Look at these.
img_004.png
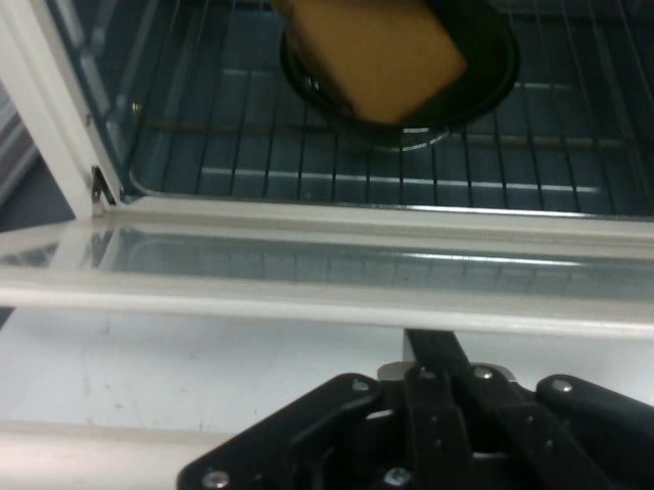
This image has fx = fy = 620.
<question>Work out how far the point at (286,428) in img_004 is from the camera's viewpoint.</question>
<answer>11.6 centimetres</answer>
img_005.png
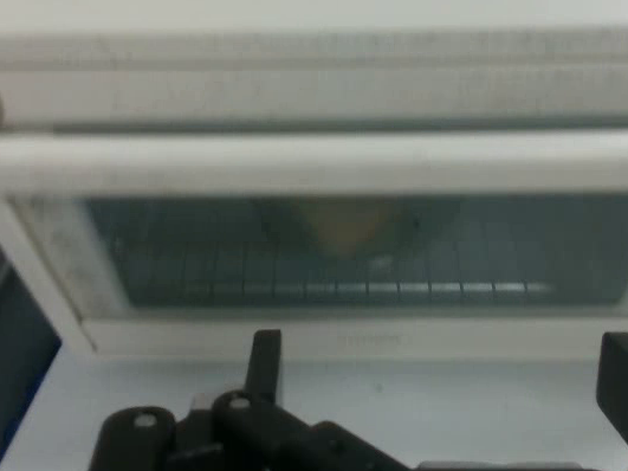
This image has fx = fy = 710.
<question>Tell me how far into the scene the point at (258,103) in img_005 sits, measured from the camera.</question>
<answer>32.1 centimetres</answer>
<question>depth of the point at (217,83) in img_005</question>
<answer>31.3 centimetres</answer>
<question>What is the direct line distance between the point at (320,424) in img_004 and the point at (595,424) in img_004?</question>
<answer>5.7 centimetres</answer>
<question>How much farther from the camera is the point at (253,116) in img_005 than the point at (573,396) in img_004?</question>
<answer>19.6 centimetres</answer>
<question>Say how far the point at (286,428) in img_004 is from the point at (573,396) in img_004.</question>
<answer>6.1 centimetres</answer>
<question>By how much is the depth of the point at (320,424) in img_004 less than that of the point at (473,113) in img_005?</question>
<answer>20.7 centimetres</answer>
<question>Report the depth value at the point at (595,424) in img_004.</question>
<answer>12.8 centimetres</answer>
